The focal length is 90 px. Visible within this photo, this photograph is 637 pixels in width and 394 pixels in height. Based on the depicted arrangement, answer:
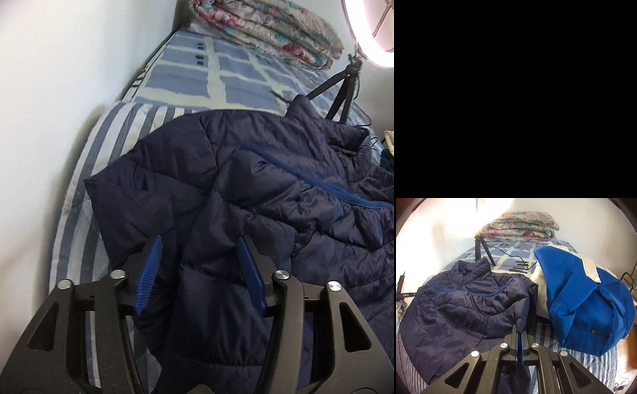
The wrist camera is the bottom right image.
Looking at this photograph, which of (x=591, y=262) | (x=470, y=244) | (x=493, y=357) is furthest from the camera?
(x=470, y=244)

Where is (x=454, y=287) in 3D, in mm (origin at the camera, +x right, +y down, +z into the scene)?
(-232, -55, 281)

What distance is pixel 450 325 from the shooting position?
173mm

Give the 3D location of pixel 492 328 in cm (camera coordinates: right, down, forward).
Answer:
(-4.5, 4.8, 15.8)

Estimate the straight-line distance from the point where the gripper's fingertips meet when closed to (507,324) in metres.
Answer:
0.026

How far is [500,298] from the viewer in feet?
0.550

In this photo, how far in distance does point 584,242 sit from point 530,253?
1.022 m

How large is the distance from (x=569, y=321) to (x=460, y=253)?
79.9cm

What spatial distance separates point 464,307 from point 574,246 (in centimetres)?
141.4

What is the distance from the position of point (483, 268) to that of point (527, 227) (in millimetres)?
657

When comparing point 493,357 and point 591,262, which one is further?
point 591,262

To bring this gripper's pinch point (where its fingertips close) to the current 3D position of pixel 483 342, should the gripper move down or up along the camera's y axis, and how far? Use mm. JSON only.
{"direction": "down", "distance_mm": 40}

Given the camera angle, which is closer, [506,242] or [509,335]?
[509,335]

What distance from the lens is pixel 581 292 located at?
140mm

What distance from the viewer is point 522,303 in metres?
0.133

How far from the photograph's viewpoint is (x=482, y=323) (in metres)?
0.165

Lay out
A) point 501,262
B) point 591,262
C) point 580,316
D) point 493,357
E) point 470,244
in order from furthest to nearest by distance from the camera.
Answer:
point 470,244, point 501,262, point 591,262, point 580,316, point 493,357

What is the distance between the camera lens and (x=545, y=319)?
0.220 m

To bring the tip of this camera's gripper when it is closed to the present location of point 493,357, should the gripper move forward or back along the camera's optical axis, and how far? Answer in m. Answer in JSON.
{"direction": "back", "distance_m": 0.069}

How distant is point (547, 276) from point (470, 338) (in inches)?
7.45

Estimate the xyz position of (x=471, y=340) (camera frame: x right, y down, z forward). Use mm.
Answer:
(-94, 78, 158)

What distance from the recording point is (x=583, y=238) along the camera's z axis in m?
0.779

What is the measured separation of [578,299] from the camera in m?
0.135

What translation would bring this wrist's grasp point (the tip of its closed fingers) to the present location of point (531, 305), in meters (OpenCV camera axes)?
(0.022, -0.031, 0.029)

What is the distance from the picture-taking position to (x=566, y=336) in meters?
0.139

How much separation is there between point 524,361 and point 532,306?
0.344 feet
